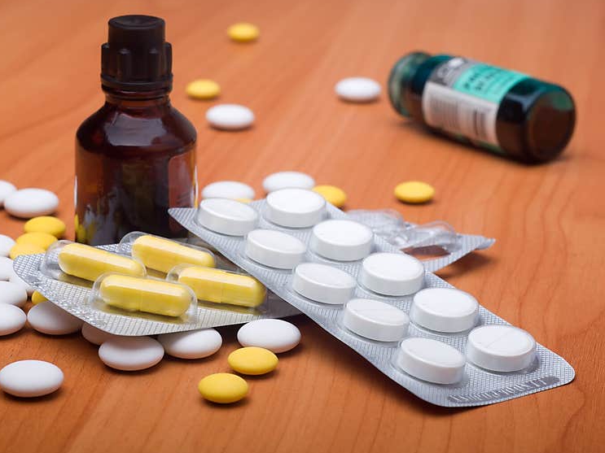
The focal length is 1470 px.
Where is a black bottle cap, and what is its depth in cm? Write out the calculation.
Position in the image: (137, 54)
Endpoints: (131, 15), (142, 90)
Apparent span = sqrt((142 - 131)^2 + (90 - 15)^2) = 76 px
Actual span ≈ 1.7 cm
Depth = focal length * actual span / apparent span = 1470 * 1.7 / 76 = 32.9 cm
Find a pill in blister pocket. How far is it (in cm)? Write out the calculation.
Position in the image: (221, 285)
Endpoints: (169, 272), (265, 296)
Apparent span = sqrt((265 - 169)^2 + (296 - 272)^2) = 99 px
Actual span ≈ 2.3 cm
Depth = focal length * actual span / apparent span = 1470 * 2.3 / 99 = 34.2 cm
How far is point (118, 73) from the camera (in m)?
0.337
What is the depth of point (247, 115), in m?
0.457
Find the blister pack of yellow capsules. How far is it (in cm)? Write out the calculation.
Position in the image: (147, 285)
Endpoints: (15, 271), (296, 310)
Apparent span = sqrt((296 - 15)^2 + (310 - 271)^2) = 284 px
Actual span ≈ 6.5 cm
Depth = focal length * actual span / apparent span = 1470 * 6.5 / 284 = 33.6 cm
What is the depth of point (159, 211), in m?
0.358
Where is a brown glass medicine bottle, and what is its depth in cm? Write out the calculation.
Position in the image: (133, 141)
Endpoints: (117, 241), (143, 16)
Apparent span = sqrt((143 - 117)^2 + (241 - 16)^2) = 226 px
Actual span ≈ 5.4 cm
Depth = focal length * actual span / apparent span = 1470 * 5.4 / 226 = 35.1 cm
